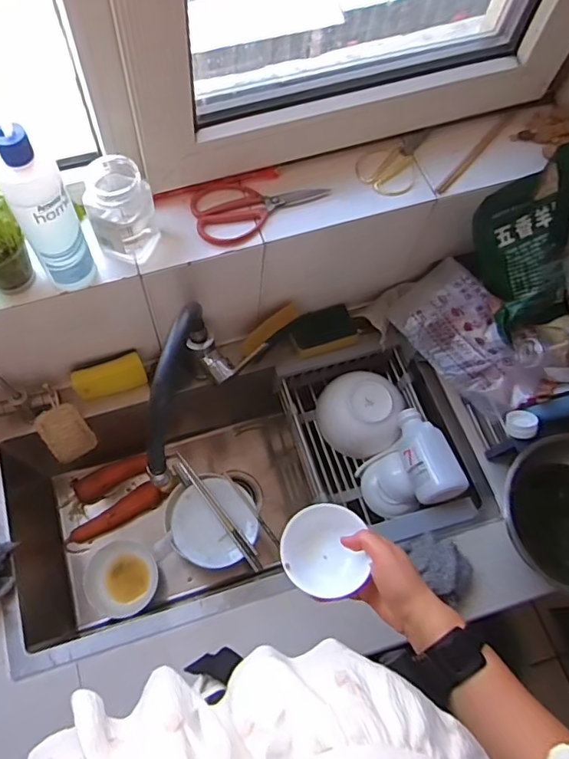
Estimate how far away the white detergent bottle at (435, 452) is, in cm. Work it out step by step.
Endpoints: (403, 410), (448, 501)
Physical span ≈ 15.8 cm
Span in the image = √((448 − 403)² + (501 − 410)²) = 102 px
Focal length ≈ 530 px
Distance from the camera = focal length × physical span ÷ span in the image = 530 × 15.8 ÷ 102 = 82.1 cm
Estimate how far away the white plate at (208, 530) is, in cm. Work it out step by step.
Endpoints: (213, 475), (213, 570)
Physical span ≈ 17.3 cm
Span in the image = 570 − 475 = 95 px
Distance from the camera = focal length × physical span ÷ span in the image = 530 × 17.3 ÷ 95 = 96.5 cm
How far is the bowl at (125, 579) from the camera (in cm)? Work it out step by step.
Endpoints: (121, 539), (121, 619)
Physical span ≈ 14.5 cm
Span in the image = 619 − 539 = 80 px
Distance from the camera = focal length × physical span ÷ span in the image = 530 × 14.5 ÷ 80 = 96.1 cm
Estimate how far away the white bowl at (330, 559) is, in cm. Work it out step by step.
Endpoints: (325, 503), (325, 601)
Physical span ≈ 10.7 cm
Span in the image = 601 − 503 = 98 px
Distance from the camera = focal length × physical span ÷ span in the image = 530 × 10.7 ÷ 98 = 57.9 cm
